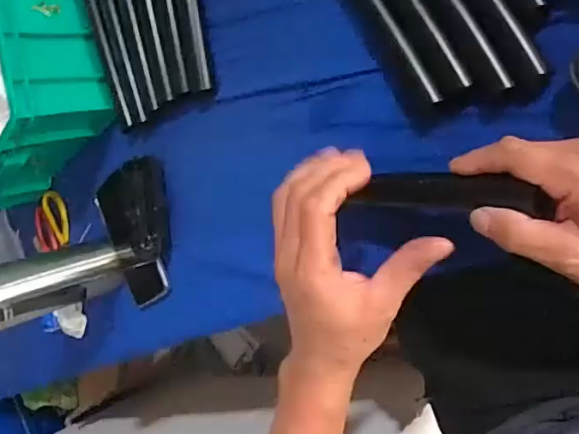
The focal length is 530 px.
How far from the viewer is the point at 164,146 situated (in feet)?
1.832

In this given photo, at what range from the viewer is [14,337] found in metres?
0.896

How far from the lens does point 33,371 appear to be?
2.845 feet

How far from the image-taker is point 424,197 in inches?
15.25

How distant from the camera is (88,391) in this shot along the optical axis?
127.3 centimetres

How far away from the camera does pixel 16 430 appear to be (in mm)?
1319

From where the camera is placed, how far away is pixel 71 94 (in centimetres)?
53.7

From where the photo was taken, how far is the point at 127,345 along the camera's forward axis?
671 millimetres

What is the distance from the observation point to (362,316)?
315mm
